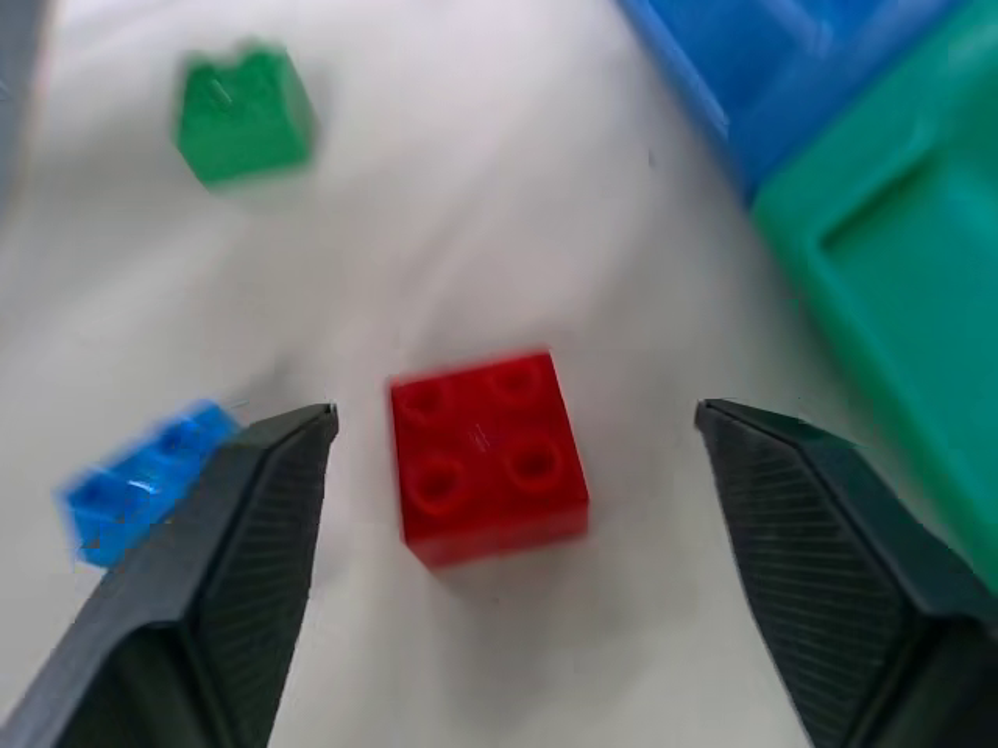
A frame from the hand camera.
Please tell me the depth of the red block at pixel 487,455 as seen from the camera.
Roughly 11 centimeters from the viewpoint.
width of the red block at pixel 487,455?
Looks like 3 centimeters.
